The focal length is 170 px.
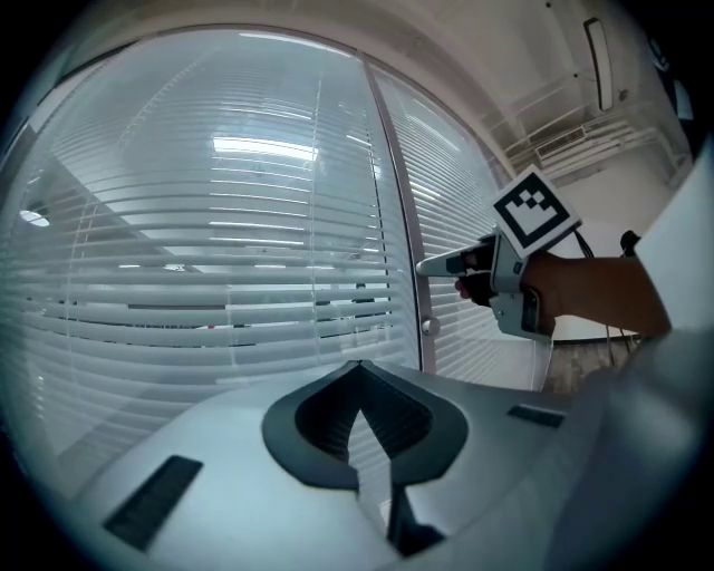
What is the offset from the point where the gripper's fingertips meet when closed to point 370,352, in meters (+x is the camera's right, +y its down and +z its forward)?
(0.009, 0.046, 0.121)

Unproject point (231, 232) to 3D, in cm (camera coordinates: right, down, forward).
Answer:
(-15.5, -6.2, 17.1)

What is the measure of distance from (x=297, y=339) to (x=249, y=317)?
62 millimetres

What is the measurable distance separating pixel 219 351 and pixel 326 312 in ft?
0.446

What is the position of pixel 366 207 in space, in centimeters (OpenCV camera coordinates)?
(1.3, -12.7, 26.8)

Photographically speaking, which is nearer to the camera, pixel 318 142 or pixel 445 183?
pixel 318 142

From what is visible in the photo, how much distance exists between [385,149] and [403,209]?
0.165 m

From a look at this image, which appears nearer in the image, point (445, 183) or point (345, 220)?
point (345, 220)

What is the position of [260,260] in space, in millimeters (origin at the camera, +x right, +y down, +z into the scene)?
(-118, -28, 184)

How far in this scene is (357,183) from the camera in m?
0.268

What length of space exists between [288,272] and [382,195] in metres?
0.212

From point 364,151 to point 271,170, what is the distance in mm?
190

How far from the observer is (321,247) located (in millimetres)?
224

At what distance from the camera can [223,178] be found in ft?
0.554

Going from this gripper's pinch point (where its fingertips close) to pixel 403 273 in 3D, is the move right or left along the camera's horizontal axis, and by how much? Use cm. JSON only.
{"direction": "right", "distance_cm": 6.6}

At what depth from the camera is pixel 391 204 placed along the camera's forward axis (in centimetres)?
28.5

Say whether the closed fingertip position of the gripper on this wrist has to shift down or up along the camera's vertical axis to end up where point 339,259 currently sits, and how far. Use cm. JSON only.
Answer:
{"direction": "up", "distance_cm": 8.8}

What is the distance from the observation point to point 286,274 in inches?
7.74

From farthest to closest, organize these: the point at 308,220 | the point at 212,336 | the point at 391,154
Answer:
the point at 391,154, the point at 308,220, the point at 212,336

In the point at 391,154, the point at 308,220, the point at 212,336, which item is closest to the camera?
the point at 212,336

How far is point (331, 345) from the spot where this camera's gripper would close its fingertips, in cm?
11.2

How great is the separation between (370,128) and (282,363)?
484mm

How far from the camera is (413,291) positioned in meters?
0.270

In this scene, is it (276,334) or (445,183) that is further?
(445,183)

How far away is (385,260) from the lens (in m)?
0.265

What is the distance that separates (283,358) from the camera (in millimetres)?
180

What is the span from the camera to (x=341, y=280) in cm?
23.0
